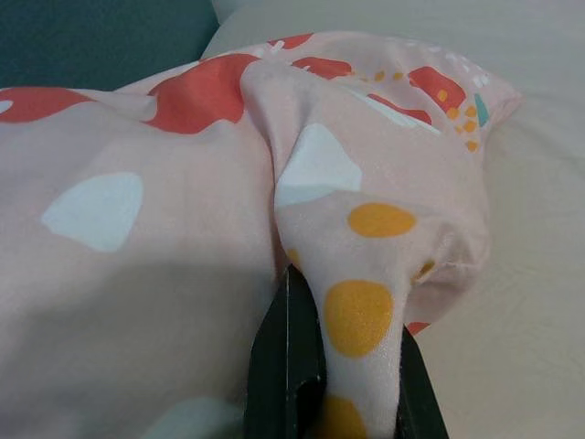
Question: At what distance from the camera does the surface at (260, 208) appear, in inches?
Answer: 4.2 inches

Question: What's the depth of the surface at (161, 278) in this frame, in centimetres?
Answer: 9.0 centimetres

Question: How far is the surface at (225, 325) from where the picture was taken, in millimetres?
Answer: 89 millimetres

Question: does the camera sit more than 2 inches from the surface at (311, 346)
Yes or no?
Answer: yes

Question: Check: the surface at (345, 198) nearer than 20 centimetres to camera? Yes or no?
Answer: yes

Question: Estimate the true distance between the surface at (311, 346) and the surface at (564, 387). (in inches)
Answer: 10.0 inches

